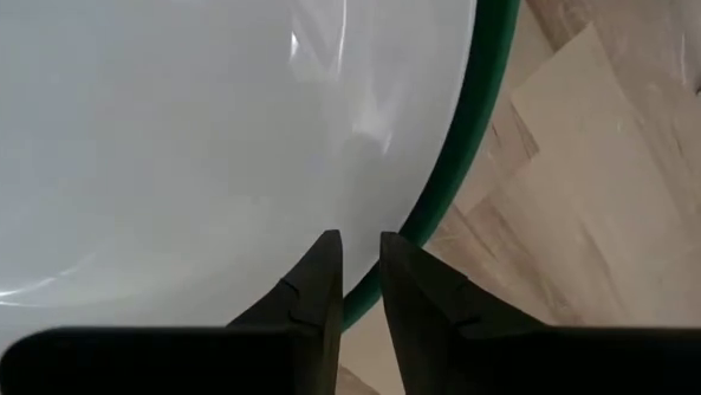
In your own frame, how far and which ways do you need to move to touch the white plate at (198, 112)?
0.054 meters to the left, 0.033 meters up and 0.031 meters forward
